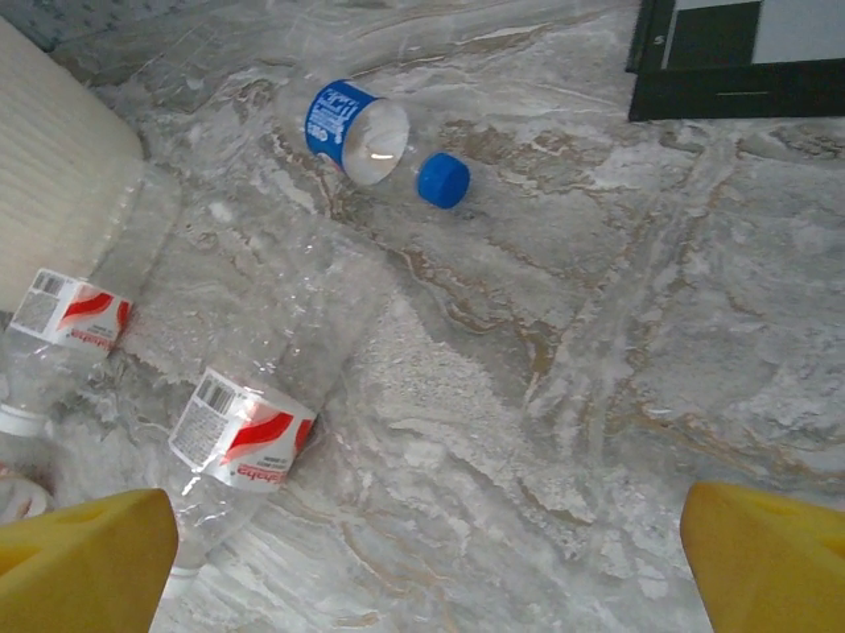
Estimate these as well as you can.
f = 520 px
> Which side of the photo, bottom or top, should a crop start from so that the bottle at <69, 322> disappears before the blue cap at <444, 174>?
Bottom
> A card covers exactly one half of the image, right or left. Which half must it be if the bottle at <69, 322> is showing?
Right
> If a flashlight at the bottle at <69, 322> were aimed straight at the blue cap at <444, 174>, which way across the photo would its beam point, left or right?
Right
